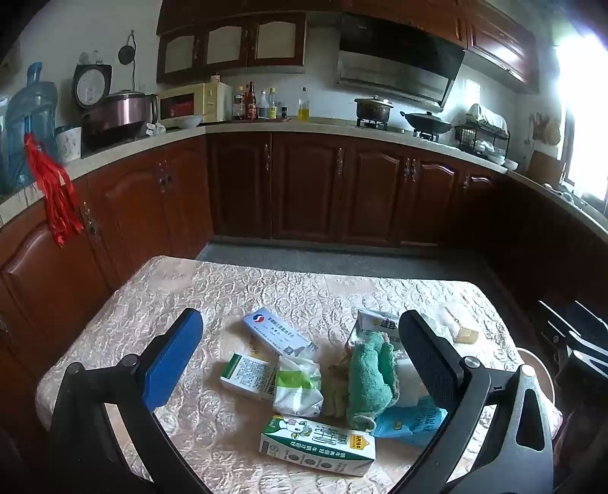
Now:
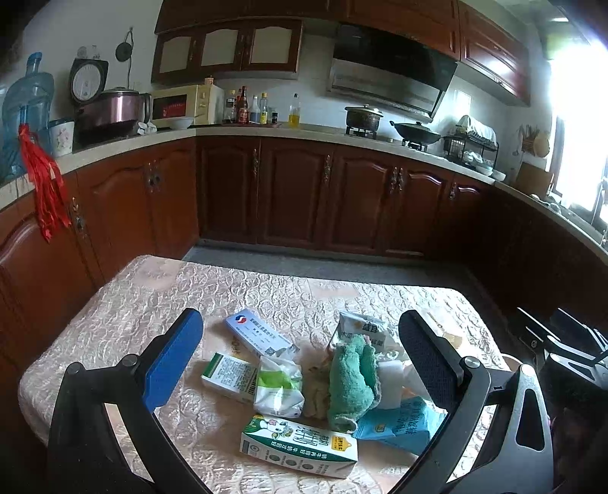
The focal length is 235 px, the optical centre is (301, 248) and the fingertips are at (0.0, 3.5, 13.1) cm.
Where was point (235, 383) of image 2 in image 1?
[254, 383]
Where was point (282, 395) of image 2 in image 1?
[301, 395]
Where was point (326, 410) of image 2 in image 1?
[345, 409]
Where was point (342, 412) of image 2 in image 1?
[361, 411]
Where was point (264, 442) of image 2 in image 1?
[283, 442]
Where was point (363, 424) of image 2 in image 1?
[381, 422]
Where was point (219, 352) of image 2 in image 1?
[237, 353]
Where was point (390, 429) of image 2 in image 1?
[408, 427]
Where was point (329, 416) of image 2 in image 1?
[348, 415]
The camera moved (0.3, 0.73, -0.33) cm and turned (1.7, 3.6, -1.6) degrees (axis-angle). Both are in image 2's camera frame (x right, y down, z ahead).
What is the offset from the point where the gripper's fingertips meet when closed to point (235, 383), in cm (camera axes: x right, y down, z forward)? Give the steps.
In image 1: (254, 383)
Lens distortion: too large to triangulate
Depth ≈ 24.9 cm
Right of the camera ≈ -8.2 cm
Down from the camera ≈ 16.7 cm
Offset = (right, down, depth) − fingertips = (-8.2, 16.7, 24.9) − (0.0, 3.5, 13.1) = (-8.2, 13.2, 11.8) cm
Is that point where the fingertips would close? no
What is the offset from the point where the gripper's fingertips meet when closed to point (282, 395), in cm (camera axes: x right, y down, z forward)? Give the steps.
In image 1: (301, 395)
Lens distortion: noticeable, but triangulation still works here
Without the rotation = (301, 395) rotated by (-1.7, -3.6, 1.6) degrees = (282, 405)
Parallax in y = 405 − 395 = 10 px
Pixels from centre = 405 − 248 = 157 px
Depth = (focal length × move down − pixels from centre × move ahead) / parallax = (235 × 0.73 − 157 × (-0.33)) / 10 = (171.55 − (-51.81)) / 10 = 223.36 / 10 = 22.3 cm
Right of the camera ≈ -2.1 cm
Down from the camera ≈ 16.3 cm
Offset = (right, down, depth) − fingertips = (-2.1, 16.3, 22.3) − (0.0, 3.5, 13.1) = (-2.1, 12.8, 9.2) cm
Is that point where the fingertips would close? no
